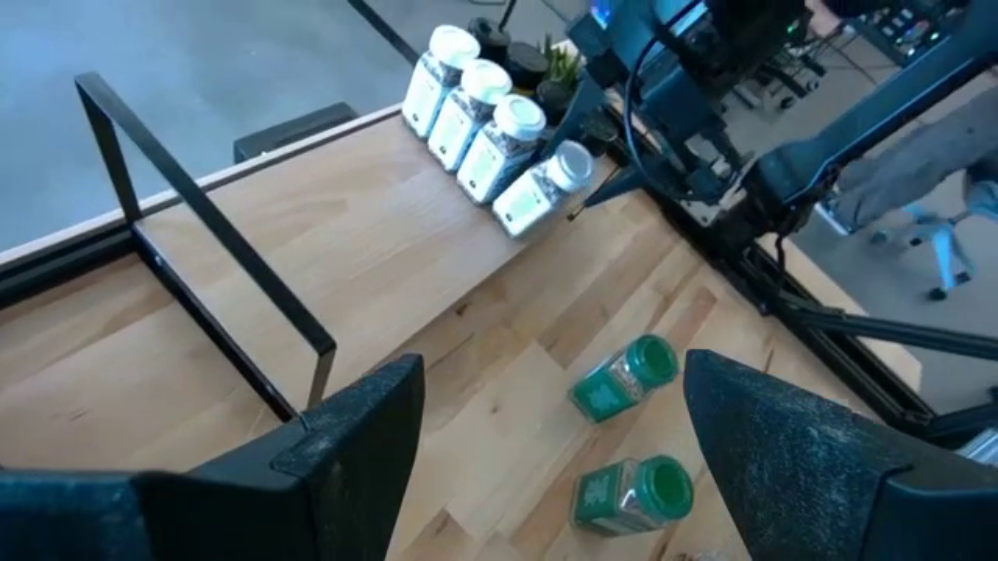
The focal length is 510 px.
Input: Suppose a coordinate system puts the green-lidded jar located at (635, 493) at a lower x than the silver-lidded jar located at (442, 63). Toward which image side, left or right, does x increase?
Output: left
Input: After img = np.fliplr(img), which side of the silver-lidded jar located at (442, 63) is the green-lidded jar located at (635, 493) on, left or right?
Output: left
